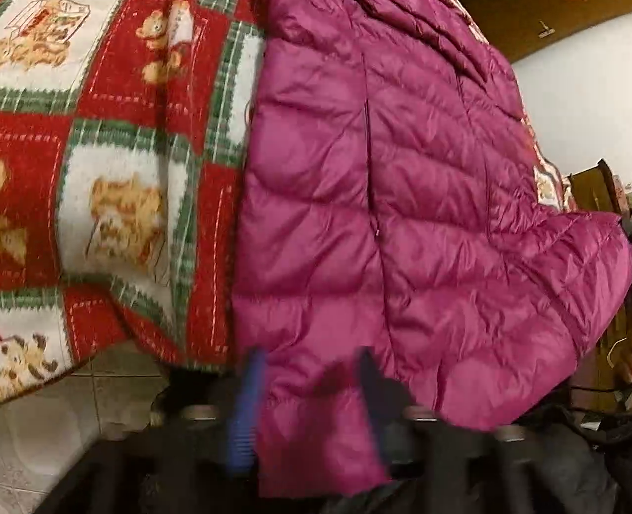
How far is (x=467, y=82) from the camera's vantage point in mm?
259

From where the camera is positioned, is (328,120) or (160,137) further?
(328,120)

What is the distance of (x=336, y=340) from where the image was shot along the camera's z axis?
0.472ft

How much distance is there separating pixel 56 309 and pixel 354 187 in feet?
0.552

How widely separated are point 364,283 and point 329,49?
0.450 feet

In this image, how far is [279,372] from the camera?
129mm

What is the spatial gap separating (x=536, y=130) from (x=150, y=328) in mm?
2431

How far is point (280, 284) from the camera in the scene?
0.436 ft

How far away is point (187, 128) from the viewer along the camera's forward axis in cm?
10.7

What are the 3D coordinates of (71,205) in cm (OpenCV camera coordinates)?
(-9.3, -2.1, 8.8)

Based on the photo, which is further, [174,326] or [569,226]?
[569,226]

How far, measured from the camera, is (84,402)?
1.715 ft

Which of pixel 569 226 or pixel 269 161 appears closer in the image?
pixel 269 161

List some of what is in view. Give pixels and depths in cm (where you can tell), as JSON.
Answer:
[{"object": "tiled floor", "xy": [8, 469]}, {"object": "jacket", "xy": [404, 181], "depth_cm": 17.1}]

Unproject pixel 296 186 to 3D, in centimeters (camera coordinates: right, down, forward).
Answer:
(-0.8, -3.1, 13.3)

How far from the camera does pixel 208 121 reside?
12.2 centimetres

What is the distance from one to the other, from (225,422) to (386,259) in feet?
0.393

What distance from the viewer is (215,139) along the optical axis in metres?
0.125
